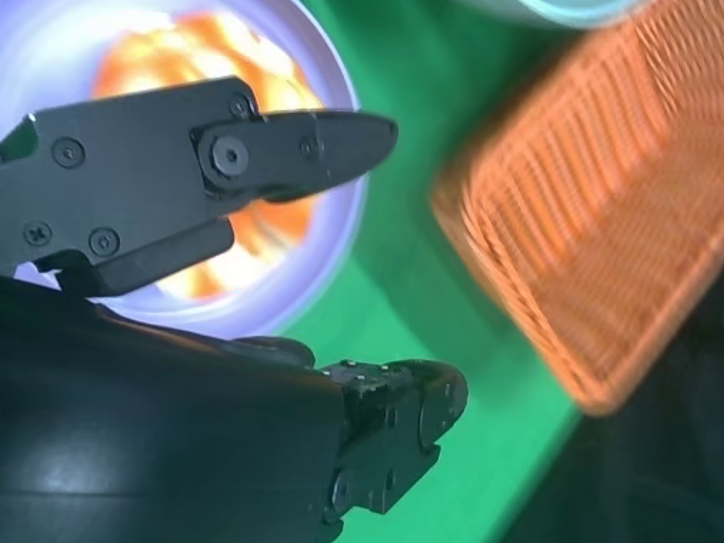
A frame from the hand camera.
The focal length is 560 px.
Q1. Give me the range from the camera to point (429, 27). Measure in cm. Format: JSON
A1. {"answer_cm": 34.9}

Q2. Which sits further from the lens, point (533, 147) or point (153, 235)? Format: JSON
A2. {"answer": "point (533, 147)"}

Q3. Need depth of point (192, 190) from the camera. Measure in cm. Format: JSON
A3. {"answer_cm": 10.2}

Q4. Roughly how far is point (609, 125) from point (192, 190) in the actual scene? Measure in cm. Format: JSON
A4. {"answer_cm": 42.4}

Q5. Where along the depth axis is point (609, 125), counting from the camera? Measure in cm. Format: JSON
A5. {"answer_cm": 44.4}

Q6. What's the depth of point (527, 146) in this frame? Measure in cm. Format: JSON
A6. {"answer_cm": 40.0}

Q7. How far into the scene is point (701, 147), counting from the camera? Measure in cm. Format: JSON
A7. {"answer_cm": 44.9}

